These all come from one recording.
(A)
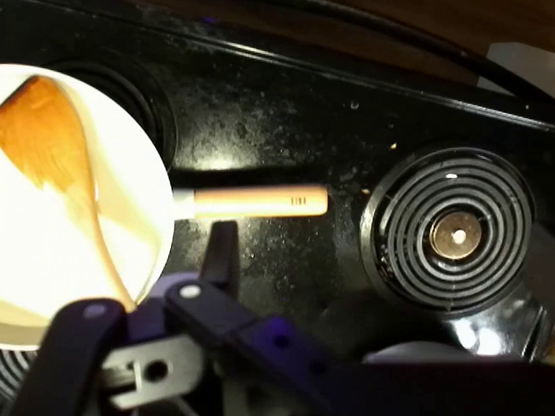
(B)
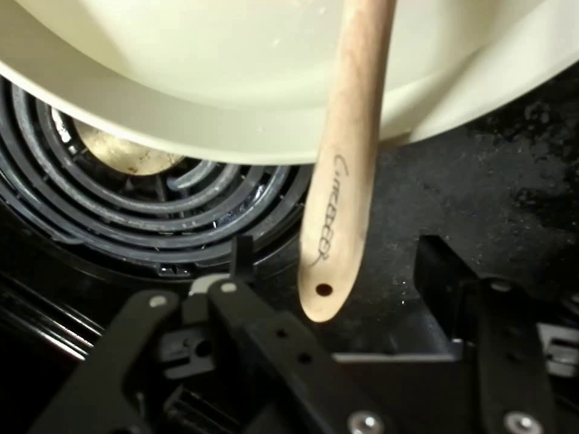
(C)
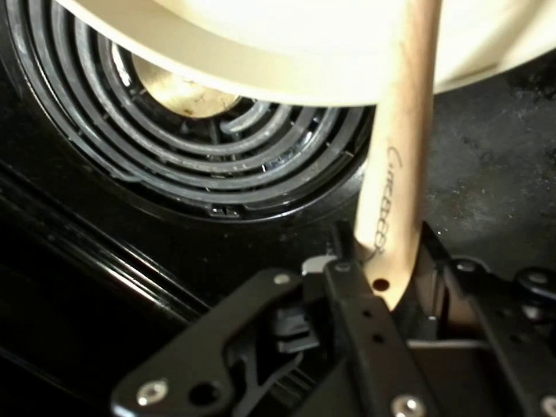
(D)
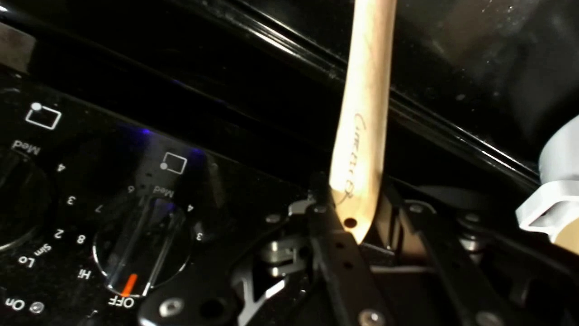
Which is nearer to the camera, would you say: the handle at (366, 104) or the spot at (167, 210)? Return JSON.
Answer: {"value": "handle at (366, 104)"}
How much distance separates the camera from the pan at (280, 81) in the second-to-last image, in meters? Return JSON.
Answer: {"value_m": 0.168}
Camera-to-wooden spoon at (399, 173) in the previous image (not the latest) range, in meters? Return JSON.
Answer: {"value_m": 0.141}
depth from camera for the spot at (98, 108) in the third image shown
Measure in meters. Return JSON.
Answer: {"value_m": 0.250}
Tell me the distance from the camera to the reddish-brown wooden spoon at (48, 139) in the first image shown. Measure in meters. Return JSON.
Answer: {"value_m": 0.537}
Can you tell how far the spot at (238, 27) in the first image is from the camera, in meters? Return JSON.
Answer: {"value_m": 0.572}
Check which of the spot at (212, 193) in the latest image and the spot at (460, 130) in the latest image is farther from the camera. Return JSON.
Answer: {"value": "spot at (460, 130) in the latest image"}
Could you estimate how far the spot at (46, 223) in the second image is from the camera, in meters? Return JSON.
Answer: {"value_m": 0.251}
